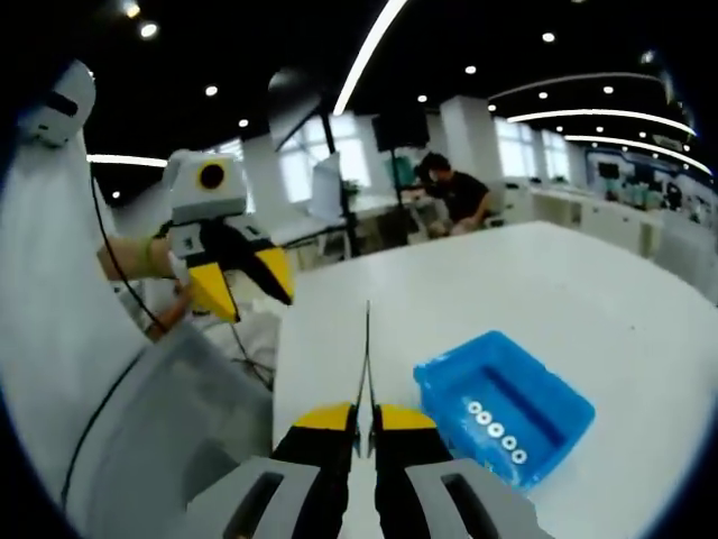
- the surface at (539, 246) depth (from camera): 23.8 inches
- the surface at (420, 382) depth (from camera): 8.4 inches
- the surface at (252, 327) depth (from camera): 31.8 inches
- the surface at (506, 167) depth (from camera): 140.1 inches
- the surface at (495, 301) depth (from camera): 15.6 inches
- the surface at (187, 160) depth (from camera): 5.5 inches
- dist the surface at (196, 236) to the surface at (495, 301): 18.1 inches
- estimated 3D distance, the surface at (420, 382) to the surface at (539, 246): 27.0 inches
